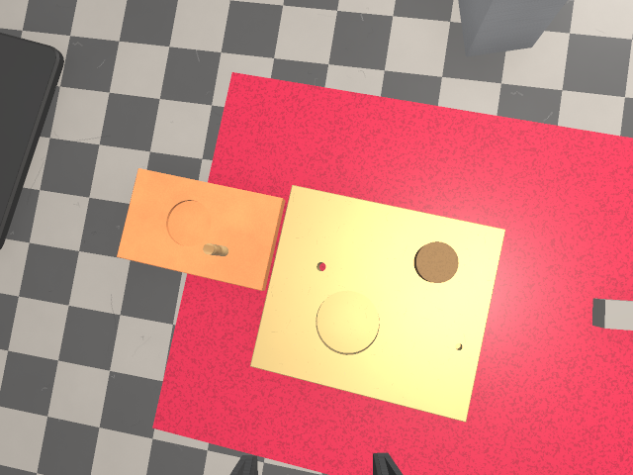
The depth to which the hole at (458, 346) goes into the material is 0.6 cm.
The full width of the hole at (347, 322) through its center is 3.9 cm.
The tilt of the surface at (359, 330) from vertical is 90°.
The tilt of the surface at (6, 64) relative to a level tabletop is 0°.
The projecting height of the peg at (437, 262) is 1.3 cm.
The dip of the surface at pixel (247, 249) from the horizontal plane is 0°.
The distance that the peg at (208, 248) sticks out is 3.0 cm.
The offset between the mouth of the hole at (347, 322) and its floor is 0.7 cm.
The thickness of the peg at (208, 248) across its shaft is 0.7 cm.
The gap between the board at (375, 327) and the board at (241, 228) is 0.5 cm.
